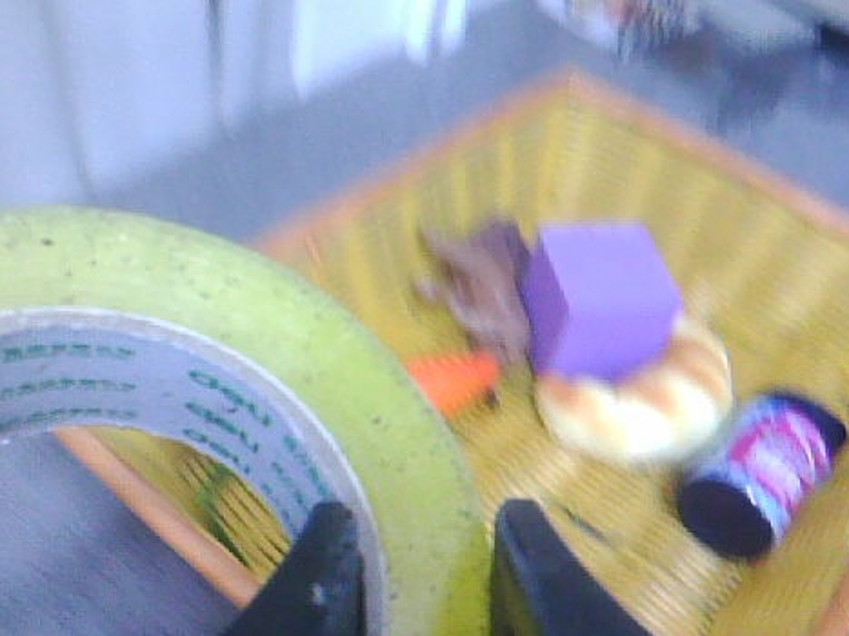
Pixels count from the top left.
will need to grip the purple block at column 600, row 293, how wide is it
Answer in a sentence.

Side to side, the width of the purple block at column 600, row 293 is about 8.0 cm.

What's the overall length of the small dark bottle at column 742, row 493? Answer in a sentence.

The span of the small dark bottle at column 742, row 493 along its longest direction is 8.5 cm.

which is nearer, the small dark bottle at column 742, row 493 or the basket at column 824, row 309
Answer in a sentence.

Looking at the small dark bottle at column 742, row 493 and the basket at column 824, row 309, the camera sits closer to the small dark bottle.

